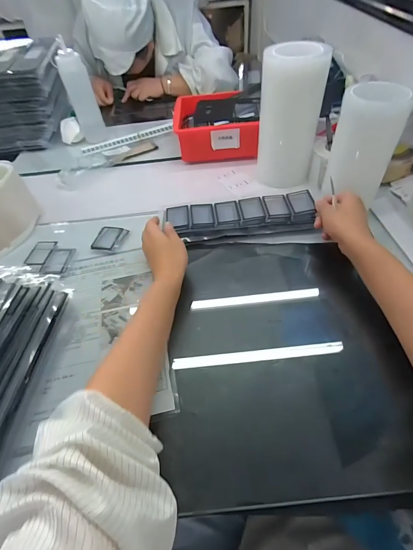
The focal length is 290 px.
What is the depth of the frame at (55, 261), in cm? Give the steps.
Edge pixels: (39, 271), (75, 250)
Real size ~ 7.6 cm
Apparent size = sqrt((75 - 39)**2 + (271 - 250)**2) = 42 px
Distance = focal length * real size / apparent size = 290 * 7.6 / 42 = 52.5 cm
